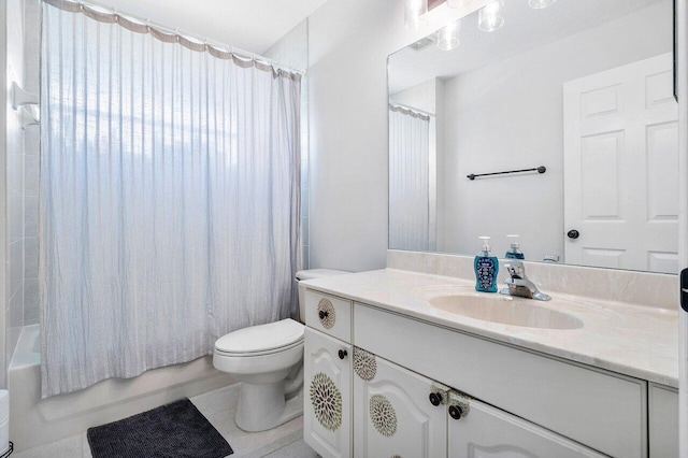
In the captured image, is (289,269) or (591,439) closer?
(591,439)

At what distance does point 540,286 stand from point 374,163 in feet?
3.36

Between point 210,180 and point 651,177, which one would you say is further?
point 210,180

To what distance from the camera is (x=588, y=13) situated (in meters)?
1.06

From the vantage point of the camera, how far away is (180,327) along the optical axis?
185 centimetres

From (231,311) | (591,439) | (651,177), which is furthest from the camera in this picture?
(231,311)

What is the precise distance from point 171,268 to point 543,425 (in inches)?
70.2

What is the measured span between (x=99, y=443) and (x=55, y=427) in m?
0.24

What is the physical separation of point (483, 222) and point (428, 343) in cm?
65

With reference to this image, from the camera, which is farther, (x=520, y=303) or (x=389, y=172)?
(x=389, y=172)

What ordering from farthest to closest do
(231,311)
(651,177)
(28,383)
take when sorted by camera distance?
1. (231,311)
2. (28,383)
3. (651,177)

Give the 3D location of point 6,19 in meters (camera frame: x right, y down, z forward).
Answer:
(-1.28, -0.79, 1.25)

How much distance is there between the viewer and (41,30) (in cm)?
149

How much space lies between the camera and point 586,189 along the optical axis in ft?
3.52

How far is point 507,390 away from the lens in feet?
2.45

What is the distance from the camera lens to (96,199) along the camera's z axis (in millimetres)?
1617

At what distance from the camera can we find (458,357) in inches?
33.2

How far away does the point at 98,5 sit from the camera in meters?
1.61

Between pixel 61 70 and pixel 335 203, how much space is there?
1496 mm

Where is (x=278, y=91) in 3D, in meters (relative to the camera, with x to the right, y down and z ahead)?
(-0.43, -0.91, 2.21)

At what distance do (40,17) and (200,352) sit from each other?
180 centimetres

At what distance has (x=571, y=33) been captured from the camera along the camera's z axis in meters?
1.10

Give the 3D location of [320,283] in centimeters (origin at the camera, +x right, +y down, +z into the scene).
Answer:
(-9, 22, 132)
